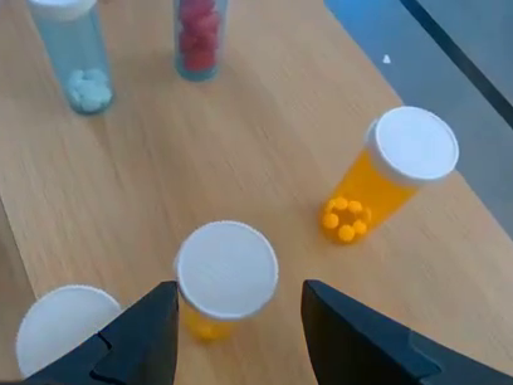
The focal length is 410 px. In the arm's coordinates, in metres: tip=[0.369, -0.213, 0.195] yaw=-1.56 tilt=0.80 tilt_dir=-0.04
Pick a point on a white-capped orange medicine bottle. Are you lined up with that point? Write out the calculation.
White-capped orange medicine bottle: at (225, 279)
Spot straight below the gripper: (247, 296)
Error right in the picture ≈ -0.007 m
Error up in the picture ≈ 0.001 m
Picture right, in the arm's axes = (cos(yaw), sin(yaw)) = (cos(-1.56), sin(-1.56)) = (0.011, -1.000)
Picture up, in the arm's axes = (-sin(yaw), cos(yaw)) = (1.000, 0.011)
Move = error right × picture right + error up × picture up = -0.007 × (0.011, -1.000) + 0.001 × (1.000, 0.011) = (0.001, 0.007) m
New position = tip + move = (0.369, -0.213) + (0.001, 0.007) = (0.370, -0.206) m
Length of the move = √(0.001² + 0.007²) = 0.007 m
Lined up (within 0.02 m)? 0.007 < 0.02, so yes
